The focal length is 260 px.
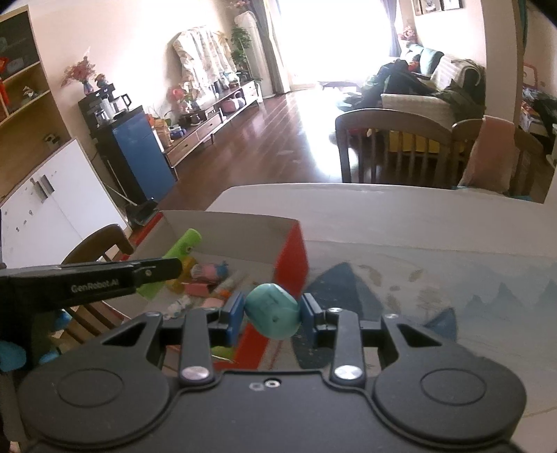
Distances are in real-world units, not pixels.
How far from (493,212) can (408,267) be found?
10.74 inches

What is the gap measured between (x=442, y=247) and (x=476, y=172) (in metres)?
0.673

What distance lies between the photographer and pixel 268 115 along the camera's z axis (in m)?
3.540

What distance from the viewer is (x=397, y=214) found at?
0.473 meters

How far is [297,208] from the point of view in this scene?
0.557 m

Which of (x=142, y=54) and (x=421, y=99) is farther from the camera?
(x=142, y=54)

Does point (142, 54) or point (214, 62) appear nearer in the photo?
point (142, 54)

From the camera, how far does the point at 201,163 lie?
2.782 metres

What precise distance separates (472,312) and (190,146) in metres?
2.900

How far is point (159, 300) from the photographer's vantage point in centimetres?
45.2

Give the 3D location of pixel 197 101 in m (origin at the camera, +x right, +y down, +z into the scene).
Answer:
(-0.977, -1.790, 2.924)

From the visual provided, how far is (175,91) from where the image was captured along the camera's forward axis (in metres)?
2.659

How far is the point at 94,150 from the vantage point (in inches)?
74.46

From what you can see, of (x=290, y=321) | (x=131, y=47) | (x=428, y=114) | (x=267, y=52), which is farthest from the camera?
(x=267, y=52)

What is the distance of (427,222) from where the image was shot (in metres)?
0.439

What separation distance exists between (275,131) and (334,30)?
2488mm

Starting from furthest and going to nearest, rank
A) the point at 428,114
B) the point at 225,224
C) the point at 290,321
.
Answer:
1. the point at 428,114
2. the point at 225,224
3. the point at 290,321

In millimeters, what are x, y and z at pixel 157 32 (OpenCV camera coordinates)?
(-1399, -2498, 2149)

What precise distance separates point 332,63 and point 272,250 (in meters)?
4.648

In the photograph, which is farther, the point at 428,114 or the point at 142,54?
the point at 142,54

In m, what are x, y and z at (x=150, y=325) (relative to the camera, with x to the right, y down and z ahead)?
(-0.043, 0.030, 0.080)

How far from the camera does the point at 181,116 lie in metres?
2.797

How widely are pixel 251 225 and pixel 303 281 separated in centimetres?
12.0
